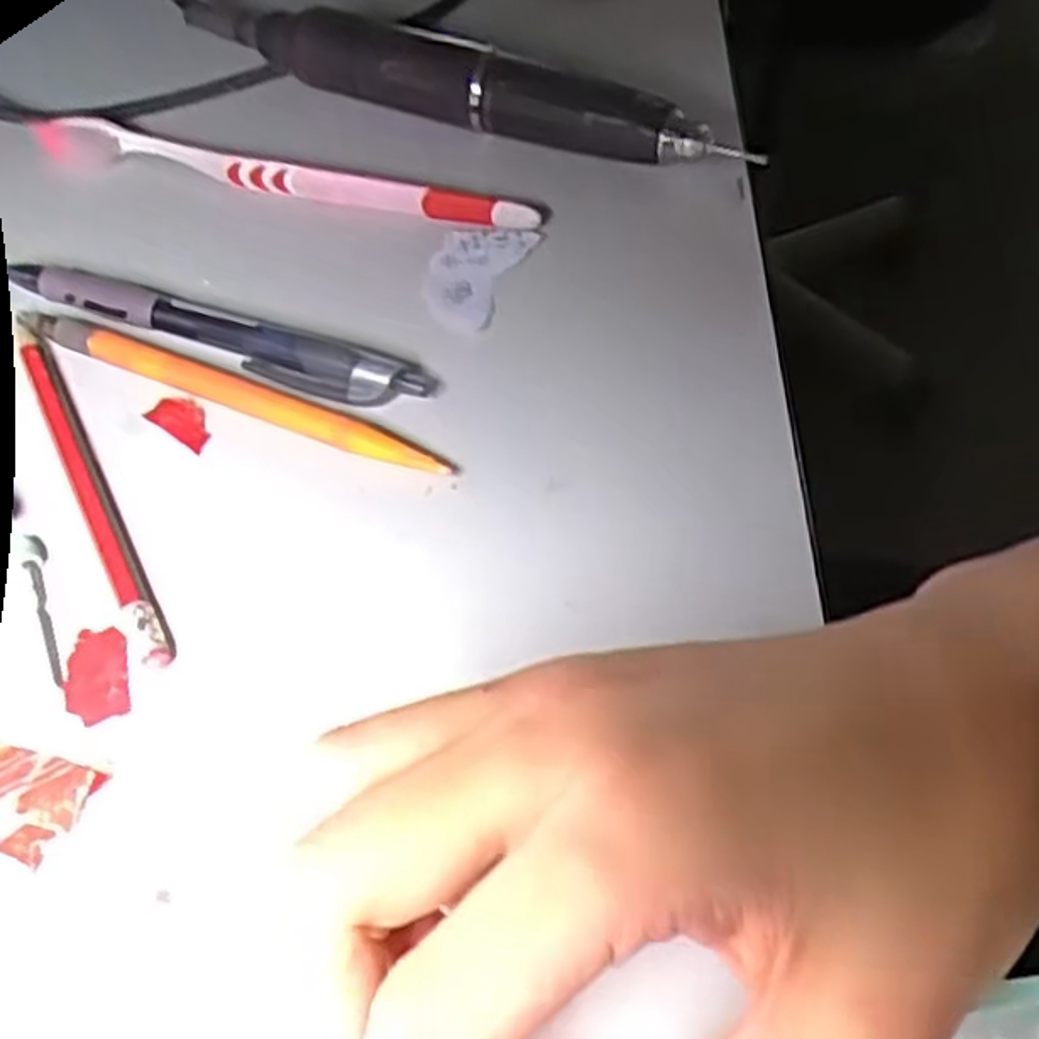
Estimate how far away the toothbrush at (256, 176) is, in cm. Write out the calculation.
Edges: (35, 134), (547, 211)
True size parallel to the image plane ≈ 17.0 cm
Size in the image = √((547 - 35)² + (211 - 134)²) = 518 px
Focal length ≈ 1110 px
Distance from the camera = focal length × true size / size in the image = 1110 × 17.0 / 518 = 36.4 cm
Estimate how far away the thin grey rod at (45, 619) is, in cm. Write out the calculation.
Edges: (34, 535), (54, 683)
True size parallel to the image plane ≈ 3.7 cm
Size in the image = √((54 - 34)² + (683 - 535)²) = 149 px
Distance from the camera = focal length × true size / size in the image = 1110 × 3.7 / 149 = 27.6 cm
